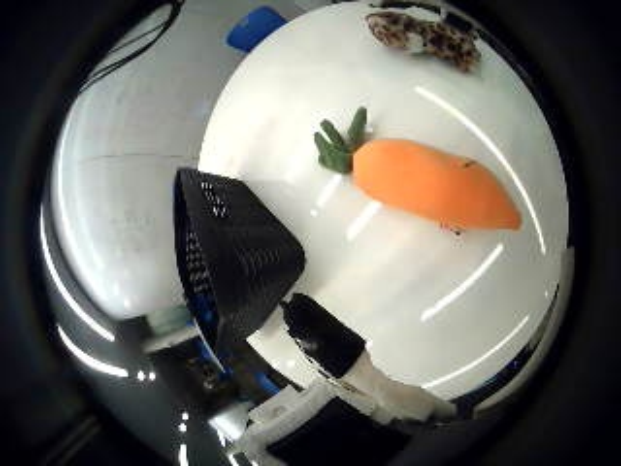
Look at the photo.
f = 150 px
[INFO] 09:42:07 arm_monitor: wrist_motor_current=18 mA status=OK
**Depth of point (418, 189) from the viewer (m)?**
0.08

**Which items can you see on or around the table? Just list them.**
Carrot toy, spotted brown object, blue object, black gripper parts

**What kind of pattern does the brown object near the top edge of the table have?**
It has dark spots over a lighter brown surface.

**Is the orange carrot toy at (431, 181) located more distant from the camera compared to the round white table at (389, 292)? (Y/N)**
N

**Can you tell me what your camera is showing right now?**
My wrist camera shows a round white table with an orange carrot toy and a spotted brown object on it, with black gripper parts in the foreground.

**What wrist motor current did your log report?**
18 mA

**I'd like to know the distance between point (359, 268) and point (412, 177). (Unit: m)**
0.12

